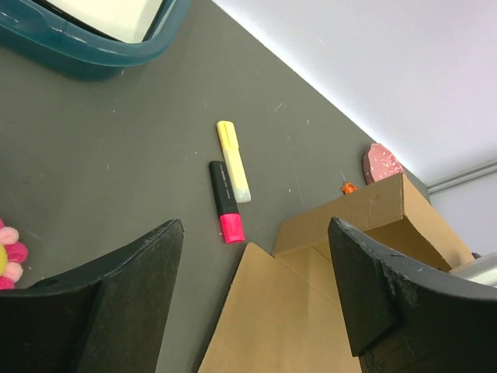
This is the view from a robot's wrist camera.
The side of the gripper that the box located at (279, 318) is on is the right.
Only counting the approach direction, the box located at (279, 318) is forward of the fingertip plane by 34 millimetres.
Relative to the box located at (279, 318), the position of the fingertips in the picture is higher.
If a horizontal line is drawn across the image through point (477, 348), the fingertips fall above it.
